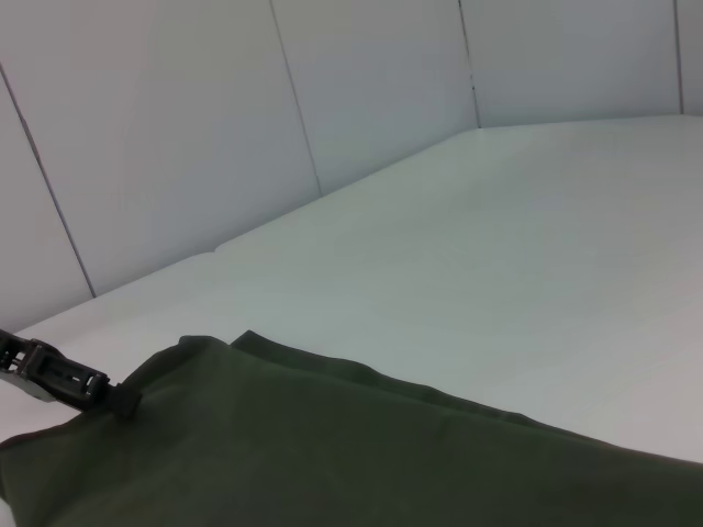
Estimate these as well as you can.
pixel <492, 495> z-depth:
34 cm
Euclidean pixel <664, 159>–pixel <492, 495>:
61 cm
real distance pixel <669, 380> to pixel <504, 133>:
82 cm
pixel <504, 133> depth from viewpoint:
116 cm
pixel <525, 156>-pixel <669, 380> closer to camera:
pixel <669, 380>
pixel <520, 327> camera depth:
51 cm
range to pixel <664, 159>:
81 cm
